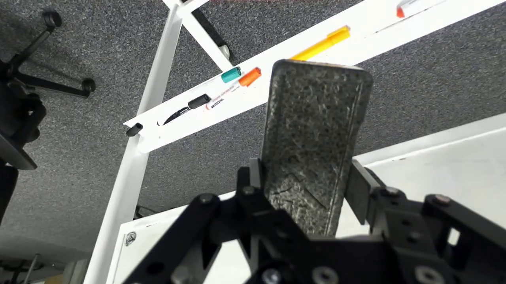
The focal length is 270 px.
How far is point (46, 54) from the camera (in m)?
1.358
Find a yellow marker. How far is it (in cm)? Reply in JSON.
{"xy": [322, 43], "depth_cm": 44.8}
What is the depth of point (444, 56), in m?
1.412
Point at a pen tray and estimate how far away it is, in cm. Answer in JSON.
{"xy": [178, 128], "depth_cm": 59.9}
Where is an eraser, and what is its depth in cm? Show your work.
Pixel: (312, 129)
Edge pixels: (263, 141), (352, 154)
Size in pixels = √((352 - 263)² + (154 - 141)²) = 90 px
True size ≈ 5.1 cm
Distance from the camera = focal length × true size / size in pixels = 270 × 5.1 / 90 = 15.3 cm
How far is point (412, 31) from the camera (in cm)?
42.0
